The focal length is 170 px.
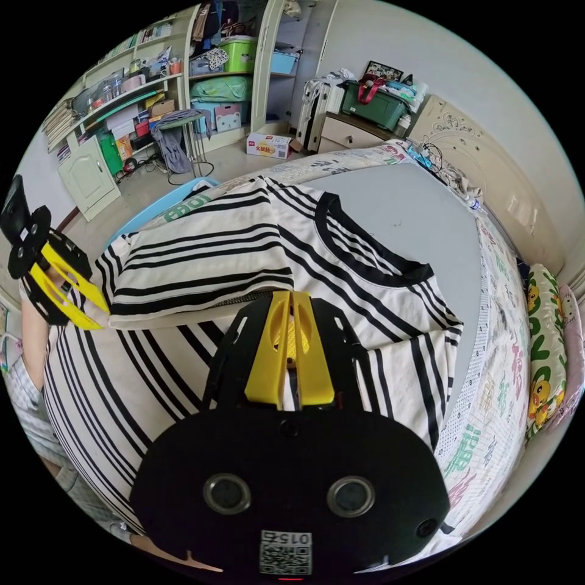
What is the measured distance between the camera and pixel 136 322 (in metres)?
0.17

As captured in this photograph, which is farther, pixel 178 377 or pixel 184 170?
pixel 184 170

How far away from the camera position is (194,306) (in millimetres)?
190

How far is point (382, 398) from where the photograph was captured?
17.7 centimetres

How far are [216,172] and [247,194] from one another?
1575 mm

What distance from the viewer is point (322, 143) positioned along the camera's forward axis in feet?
4.23

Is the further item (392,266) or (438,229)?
(438,229)

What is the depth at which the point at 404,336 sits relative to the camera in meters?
0.21

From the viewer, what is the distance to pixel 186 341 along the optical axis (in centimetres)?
17.7

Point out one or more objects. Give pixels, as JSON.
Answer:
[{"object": "bed", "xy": [487, 390]}]

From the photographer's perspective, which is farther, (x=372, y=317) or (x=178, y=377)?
(x=372, y=317)

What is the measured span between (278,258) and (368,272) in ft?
0.45

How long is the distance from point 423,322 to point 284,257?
23.4cm

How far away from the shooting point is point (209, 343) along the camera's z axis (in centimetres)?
18.0

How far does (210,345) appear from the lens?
0.18 meters

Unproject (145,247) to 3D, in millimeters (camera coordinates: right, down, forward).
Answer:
(-239, -80, 217)

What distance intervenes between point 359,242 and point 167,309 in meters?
0.30

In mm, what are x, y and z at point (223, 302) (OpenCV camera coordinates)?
(-81, 7, 199)
